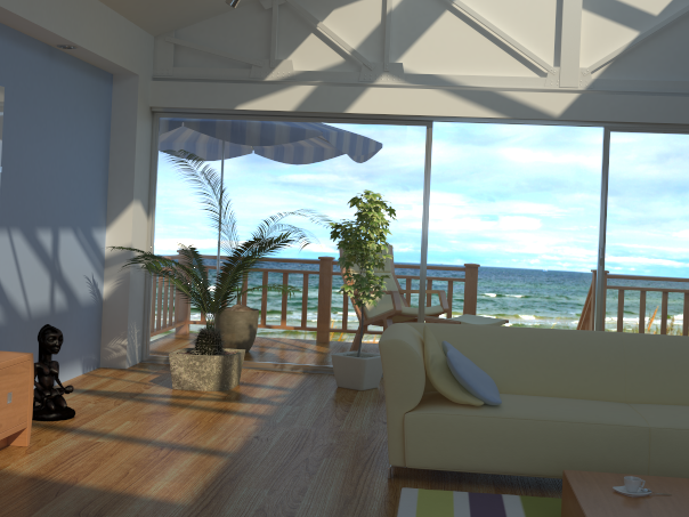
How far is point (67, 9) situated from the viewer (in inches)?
238

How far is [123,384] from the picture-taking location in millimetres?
6920

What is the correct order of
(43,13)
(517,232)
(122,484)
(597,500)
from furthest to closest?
(517,232) → (43,13) → (122,484) → (597,500)

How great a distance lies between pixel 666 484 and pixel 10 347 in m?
3.82

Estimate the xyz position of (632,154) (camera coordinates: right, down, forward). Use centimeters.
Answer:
(215, -77, 754)

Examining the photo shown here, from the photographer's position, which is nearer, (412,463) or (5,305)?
(412,463)

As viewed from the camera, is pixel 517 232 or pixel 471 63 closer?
pixel 471 63

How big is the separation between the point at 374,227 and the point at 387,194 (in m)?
0.76

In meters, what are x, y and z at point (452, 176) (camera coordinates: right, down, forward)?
(1.51, -1.16, 14.19)

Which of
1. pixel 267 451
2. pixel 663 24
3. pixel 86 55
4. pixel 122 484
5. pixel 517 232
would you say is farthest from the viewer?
pixel 517 232

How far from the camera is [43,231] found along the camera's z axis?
21.0 feet

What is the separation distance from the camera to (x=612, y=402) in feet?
16.5

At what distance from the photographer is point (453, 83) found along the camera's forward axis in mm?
7627

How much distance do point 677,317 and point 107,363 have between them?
4252mm

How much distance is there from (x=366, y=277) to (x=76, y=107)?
2321mm

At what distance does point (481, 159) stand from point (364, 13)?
671cm

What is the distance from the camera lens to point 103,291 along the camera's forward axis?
24.9 ft

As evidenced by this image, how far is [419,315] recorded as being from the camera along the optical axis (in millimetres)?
7772

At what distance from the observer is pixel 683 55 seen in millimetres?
7506

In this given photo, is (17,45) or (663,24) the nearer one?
(17,45)

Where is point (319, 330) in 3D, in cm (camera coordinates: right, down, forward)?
(-19, 55, 787)

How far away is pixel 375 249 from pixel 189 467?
2.64 metres

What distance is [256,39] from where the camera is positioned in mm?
7817
